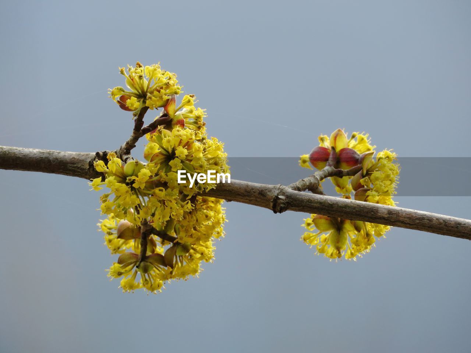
Tell which is farther away: the knot on branch at (279, 199) or the cluster of blossoms on right at (355, 185).
the cluster of blossoms on right
Is the cluster of blossoms on right at (355, 185) more than 6 cm wide, edge to edge?
no
